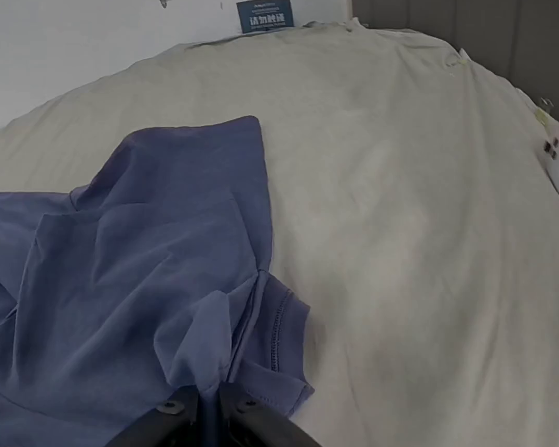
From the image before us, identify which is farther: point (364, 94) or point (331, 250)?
point (364, 94)

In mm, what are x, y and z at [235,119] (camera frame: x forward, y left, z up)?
(328, 47, 121)

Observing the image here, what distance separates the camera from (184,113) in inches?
14.65

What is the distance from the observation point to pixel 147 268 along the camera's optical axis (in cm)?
18.5

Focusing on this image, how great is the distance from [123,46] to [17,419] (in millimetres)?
1036

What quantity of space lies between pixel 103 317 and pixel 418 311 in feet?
0.668

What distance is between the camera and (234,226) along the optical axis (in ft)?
0.692

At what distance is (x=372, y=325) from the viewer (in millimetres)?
165

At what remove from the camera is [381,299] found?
177 millimetres

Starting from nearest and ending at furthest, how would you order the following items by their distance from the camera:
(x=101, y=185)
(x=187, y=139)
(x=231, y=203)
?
(x=231, y=203) < (x=101, y=185) < (x=187, y=139)

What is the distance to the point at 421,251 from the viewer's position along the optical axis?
0.648 feet

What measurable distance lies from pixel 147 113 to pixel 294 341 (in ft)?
1.273

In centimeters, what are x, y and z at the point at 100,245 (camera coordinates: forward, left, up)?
(19.9, 13.8, -1.5)

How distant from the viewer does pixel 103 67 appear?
789 millimetres

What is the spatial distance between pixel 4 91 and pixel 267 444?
1.270m

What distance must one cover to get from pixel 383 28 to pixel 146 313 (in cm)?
85.9

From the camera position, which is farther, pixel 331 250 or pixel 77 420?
pixel 331 250

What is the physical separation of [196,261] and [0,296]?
0.640ft

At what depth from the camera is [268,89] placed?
1.294 ft

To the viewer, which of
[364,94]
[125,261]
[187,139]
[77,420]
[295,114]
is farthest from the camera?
[364,94]

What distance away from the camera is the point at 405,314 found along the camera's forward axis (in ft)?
0.551

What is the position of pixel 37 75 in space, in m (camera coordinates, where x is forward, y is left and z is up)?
(0.706, 0.789, 0.560)

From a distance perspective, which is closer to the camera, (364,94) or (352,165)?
(352,165)
